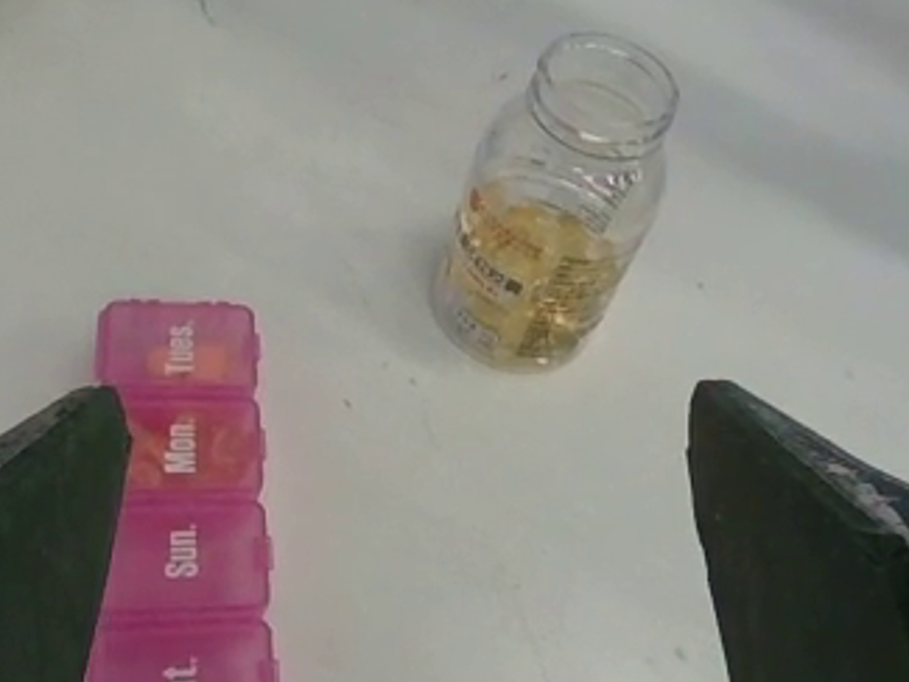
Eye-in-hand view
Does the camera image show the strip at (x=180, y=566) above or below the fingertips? In the camera image, the strip at (x=180, y=566) is below the fingertips.
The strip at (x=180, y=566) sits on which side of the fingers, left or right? My answer: left.
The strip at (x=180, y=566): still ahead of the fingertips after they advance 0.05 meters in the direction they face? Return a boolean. False
